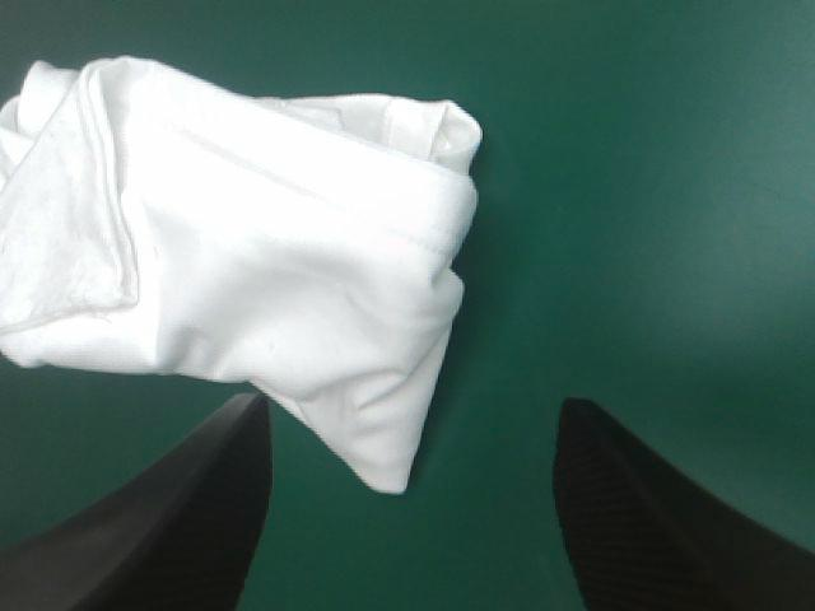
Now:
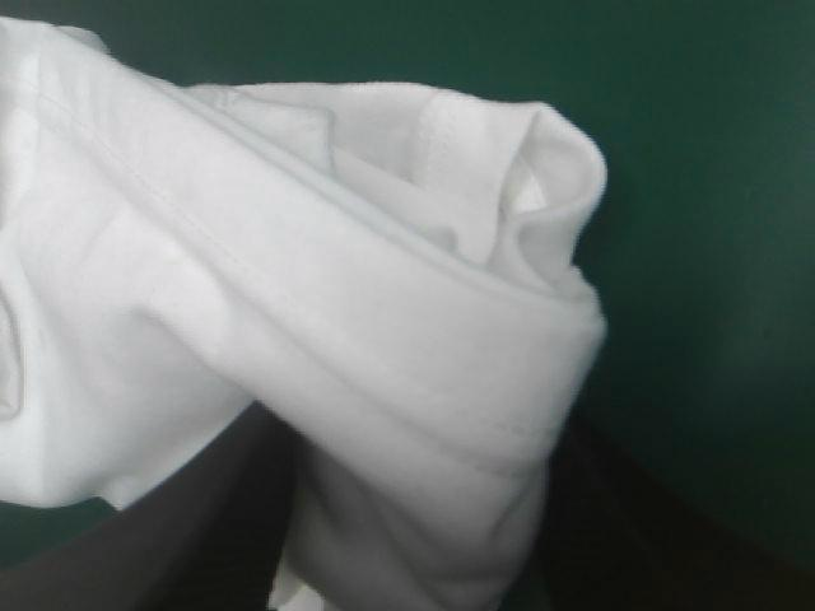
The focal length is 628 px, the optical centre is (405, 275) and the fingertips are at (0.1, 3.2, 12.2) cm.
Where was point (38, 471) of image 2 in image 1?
[152, 339]
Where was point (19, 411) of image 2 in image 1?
[138, 300]
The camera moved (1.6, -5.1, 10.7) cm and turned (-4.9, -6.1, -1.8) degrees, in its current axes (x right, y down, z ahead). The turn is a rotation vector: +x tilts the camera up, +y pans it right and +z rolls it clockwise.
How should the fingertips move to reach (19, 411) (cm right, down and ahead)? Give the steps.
Match in image 1: (138, 300)
Lens distortion: small
With the camera's turn undone = (138, 300) rotated by (4.9, 6.1, 1.8) degrees = (214, 239)
Shift in x = 214 - 19 = 195 px
Pixels from centre = 214 - 405 = -191 px
Depth = (focal length × move right - pixels from centre × move ahead) / shift = (628 × 1.6 - (-191) × 10.7) / 195 = (1004.8 - (-2043.7)) / 195 = 3048.5 / 195 = 15.6 cm
Right of the camera = (x - centre x) × depth / focal length = (19 - 405) × 15.6 / 628 = -9.6 cm
Down from the camera = (y - centre y) × depth / focal length = (411 - 275) × 15.6 / 628 = 3.4 cm
Offset = (right, down, depth) - fingertips = (-9.6, 3.4, 15.6) - (0.1, 3.2, 12.2) = (-9.7, 0.2, 3.4) cm
Between the fingers? no
